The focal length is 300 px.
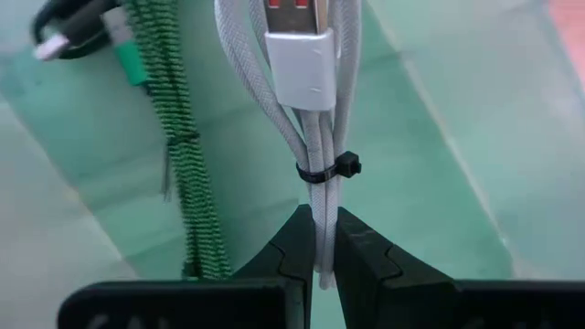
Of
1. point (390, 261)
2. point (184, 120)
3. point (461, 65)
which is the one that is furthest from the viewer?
point (461, 65)

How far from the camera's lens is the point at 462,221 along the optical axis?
0.488 ft

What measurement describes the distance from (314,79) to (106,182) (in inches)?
4.70

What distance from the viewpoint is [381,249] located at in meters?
0.072

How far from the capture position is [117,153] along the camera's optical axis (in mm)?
137

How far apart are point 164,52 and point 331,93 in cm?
7.9

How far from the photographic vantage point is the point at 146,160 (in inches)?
5.44

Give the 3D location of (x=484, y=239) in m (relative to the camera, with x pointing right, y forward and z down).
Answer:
(0.097, 0.151, 0.037)

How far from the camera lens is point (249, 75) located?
0.241 feet

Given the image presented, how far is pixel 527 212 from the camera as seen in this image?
15.1 cm

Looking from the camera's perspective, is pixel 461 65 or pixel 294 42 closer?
pixel 294 42

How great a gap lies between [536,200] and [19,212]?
254mm

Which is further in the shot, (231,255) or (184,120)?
(231,255)

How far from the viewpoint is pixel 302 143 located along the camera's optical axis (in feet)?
0.273

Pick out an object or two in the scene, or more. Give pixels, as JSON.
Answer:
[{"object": "green braided cable", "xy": [183, 174]}]

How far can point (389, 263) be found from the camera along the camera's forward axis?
6.4 cm

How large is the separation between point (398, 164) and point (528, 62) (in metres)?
0.080

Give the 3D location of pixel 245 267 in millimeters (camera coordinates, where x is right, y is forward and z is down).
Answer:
(-11, 63, 21)
